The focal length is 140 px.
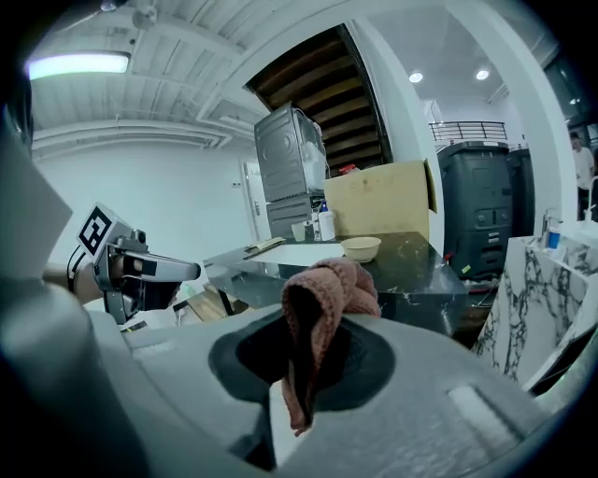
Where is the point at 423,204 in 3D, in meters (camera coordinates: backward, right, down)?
(-0.539, 0.572, -0.150)

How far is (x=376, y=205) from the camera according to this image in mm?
653

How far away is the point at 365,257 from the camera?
0.365 meters

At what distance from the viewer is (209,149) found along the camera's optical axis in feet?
6.973

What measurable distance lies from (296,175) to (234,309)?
1562mm

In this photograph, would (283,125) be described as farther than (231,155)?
No

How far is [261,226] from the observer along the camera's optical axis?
3.048 metres

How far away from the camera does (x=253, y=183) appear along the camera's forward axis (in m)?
2.905

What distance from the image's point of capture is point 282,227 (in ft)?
4.284

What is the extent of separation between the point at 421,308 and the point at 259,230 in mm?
3051

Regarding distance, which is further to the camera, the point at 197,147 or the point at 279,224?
the point at 197,147

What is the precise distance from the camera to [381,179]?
600 millimetres

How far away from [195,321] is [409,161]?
2.419 m

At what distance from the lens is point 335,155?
7.607ft

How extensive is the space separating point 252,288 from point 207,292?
2.012 m

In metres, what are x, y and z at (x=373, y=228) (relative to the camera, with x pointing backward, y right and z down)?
(-0.694, 0.371, -0.044)

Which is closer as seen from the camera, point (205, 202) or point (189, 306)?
point (189, 306)

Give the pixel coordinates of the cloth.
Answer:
(330,288)
